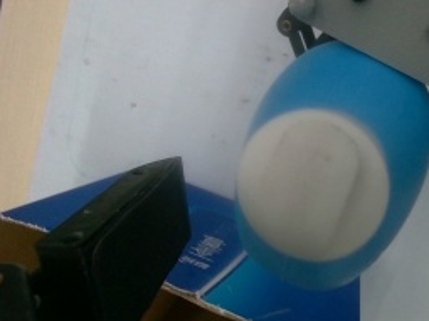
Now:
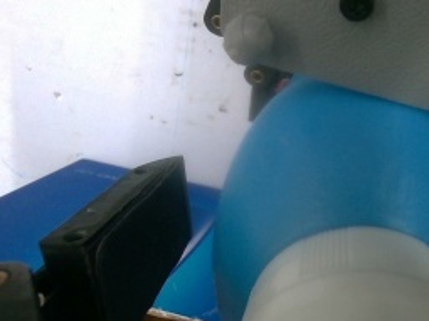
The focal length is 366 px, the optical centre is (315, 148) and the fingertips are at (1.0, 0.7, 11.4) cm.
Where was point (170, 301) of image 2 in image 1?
[226, 300]
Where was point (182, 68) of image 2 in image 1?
[249, 95]
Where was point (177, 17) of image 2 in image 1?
[254, 52]
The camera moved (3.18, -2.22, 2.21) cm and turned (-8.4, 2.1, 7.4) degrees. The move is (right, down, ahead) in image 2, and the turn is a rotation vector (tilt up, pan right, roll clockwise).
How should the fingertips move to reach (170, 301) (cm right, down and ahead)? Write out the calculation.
In image 1: (226, 300)
Lens distortion: small
With the camera's turn undone = (226, 300) rotated by (8.4, -2.1, -7.4) degrees = (233, 252)
Shift in x = 233 - 170 = 63 px
Pixels from centre = 233 - 315 = -82 px
Depth = (focal length · move right - pixels from centre · move ahead) / shift = (366 · 3.18 - (-82) · 2.21) / 63 = (1163.88 - (-181.22)) / 63 = 1345.1 / 63 = 21.4 cm
Right of the camera = (x - centre x) · depth / focal length = (170 - 315) · 21.4 / 366 = -8.5 cm
Down from the camera = (y - centre y) · depth / focal length = (301 - 148) · 21.4 / 366 = 8.9 cm
Offset = (right, down, depth) - fingertips = (-8.5, 8.9, 21.4) - (1.0, 0.7, 11.4) = (-9.5, 8.2, 10.0) cm
Would the fingertips close on that exact spot? no
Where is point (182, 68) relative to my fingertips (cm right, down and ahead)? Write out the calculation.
In image 1: (249, 95)
Lens distortion: small
With the camera's turn undone = (249, 95) rotated by (8.4, -2.1, -7.4) degrees = (223, 48)
Shift in x = 223 - 182 = 41 px
Pixels from centre = 223 - 315 = -92 px
Depth = (focal length · move right - pixels from centre · move ahead) / shift = (366 · 3.18 - (-92) · 2.21) / 41 = (1163.88 - (-203.32)) / 41 = 1367.2 / 41 = 33.3 cm
Right of the camera = (x - centre x) · depth / focal length = (182 - 315) · 33.3 / 366 = -12.1 cm
Down from the camera = (y - centre y) · depth / focal length = (68 - 148) · 33.3 / 366 = -7.3 cm
Offset = (right, down, depth) - fingertips = (-12.1, -7.3, 33.3) - (1.0, 0.7, 11.4) = (-13.1, -8.0, 21.9) cm
Would the fingertips close on that exact spot? no
